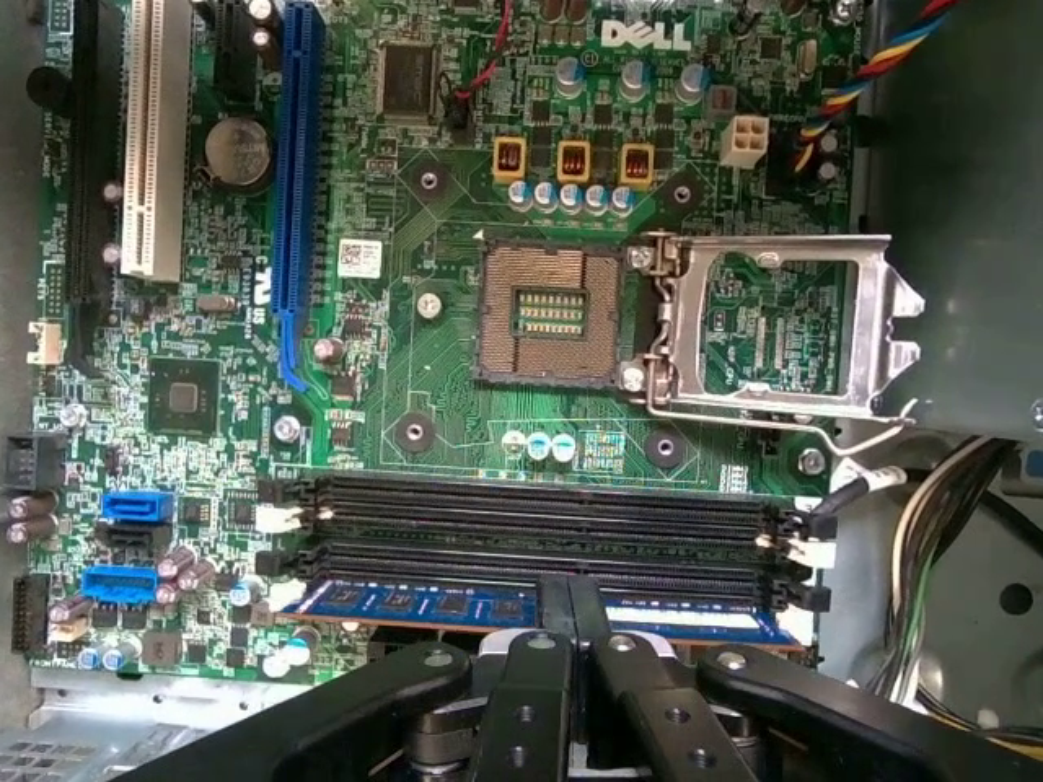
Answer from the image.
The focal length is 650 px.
(1) Quick one: the open processor socket wider than 80 mm? Return a boolean.
Solution: False
(2) Measured from the camera's view, what's the offset of the open processor socket seen at (546, 311) from the ram seen at (409, 605) in left/right, up/down and forward/back? (Unit: mm)
Solution: 39 mm right, 83 mm up and 12 mm forward
